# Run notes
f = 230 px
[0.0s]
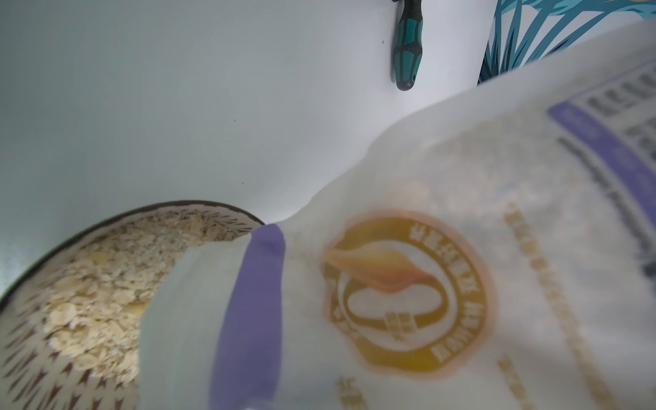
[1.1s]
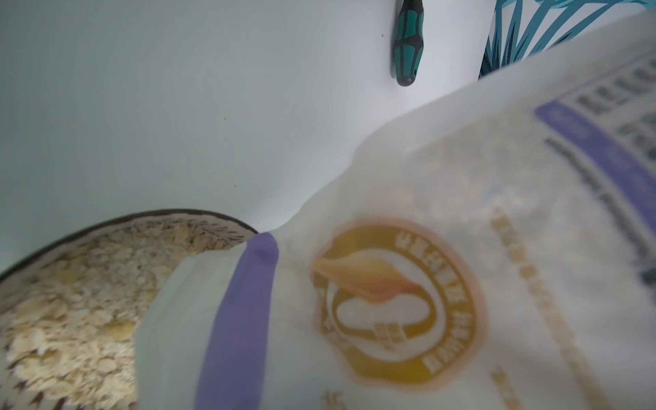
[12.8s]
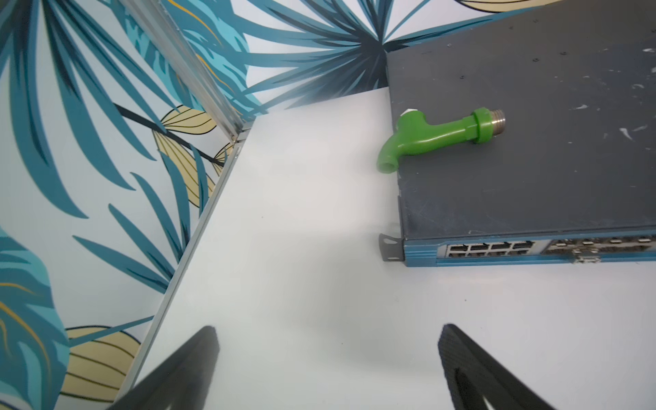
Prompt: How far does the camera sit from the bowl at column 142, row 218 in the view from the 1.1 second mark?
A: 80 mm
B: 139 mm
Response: A

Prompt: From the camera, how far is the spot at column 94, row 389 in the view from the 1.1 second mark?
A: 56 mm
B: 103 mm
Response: B

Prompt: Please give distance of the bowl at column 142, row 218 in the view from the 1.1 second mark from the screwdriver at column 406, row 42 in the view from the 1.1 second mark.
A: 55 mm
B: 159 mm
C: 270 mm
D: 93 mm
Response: C

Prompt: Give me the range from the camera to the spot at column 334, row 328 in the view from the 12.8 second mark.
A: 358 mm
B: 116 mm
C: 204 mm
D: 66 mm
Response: C

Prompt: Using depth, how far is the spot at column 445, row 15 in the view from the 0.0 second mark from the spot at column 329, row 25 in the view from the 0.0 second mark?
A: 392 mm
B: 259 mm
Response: B

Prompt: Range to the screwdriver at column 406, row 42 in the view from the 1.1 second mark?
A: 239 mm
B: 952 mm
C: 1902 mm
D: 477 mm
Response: A

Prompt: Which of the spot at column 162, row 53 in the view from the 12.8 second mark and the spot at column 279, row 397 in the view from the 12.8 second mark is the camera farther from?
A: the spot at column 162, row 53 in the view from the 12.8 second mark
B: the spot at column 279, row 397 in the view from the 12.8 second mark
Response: A

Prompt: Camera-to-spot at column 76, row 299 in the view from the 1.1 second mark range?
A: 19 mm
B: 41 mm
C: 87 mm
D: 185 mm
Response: C

